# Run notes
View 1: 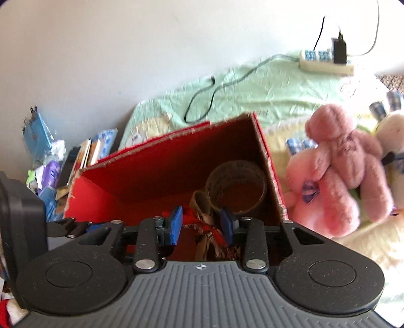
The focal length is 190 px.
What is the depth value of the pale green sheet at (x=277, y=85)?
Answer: About 40.3 centimetres.
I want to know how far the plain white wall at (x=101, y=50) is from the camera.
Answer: About 45.2 centimetres.
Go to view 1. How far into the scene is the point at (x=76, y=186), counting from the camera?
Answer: About 25.3 centimetres.
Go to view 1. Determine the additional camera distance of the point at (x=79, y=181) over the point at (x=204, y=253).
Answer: About 6.0 centimetres.
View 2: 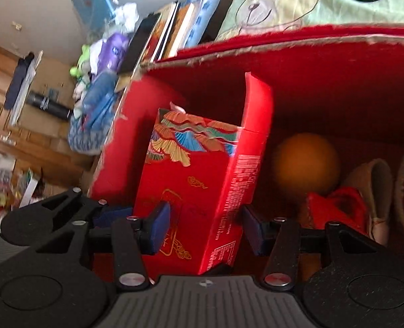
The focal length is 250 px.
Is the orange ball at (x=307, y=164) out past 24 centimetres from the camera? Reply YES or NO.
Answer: NO.
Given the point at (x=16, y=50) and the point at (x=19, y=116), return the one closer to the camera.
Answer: The point at (x=19, y=116).
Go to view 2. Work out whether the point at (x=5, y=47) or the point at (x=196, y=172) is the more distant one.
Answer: The point at (x=5, y=47).
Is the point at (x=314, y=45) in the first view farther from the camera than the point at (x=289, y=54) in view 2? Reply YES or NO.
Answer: YES.
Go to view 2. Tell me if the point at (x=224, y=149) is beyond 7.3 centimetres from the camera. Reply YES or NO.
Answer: YES.
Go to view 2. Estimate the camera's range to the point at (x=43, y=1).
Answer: About 73.0 centimetres.
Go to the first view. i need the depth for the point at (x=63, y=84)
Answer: About 51.6 centimetres.
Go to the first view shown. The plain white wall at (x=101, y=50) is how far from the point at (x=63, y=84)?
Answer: About 22.3 centimetres.
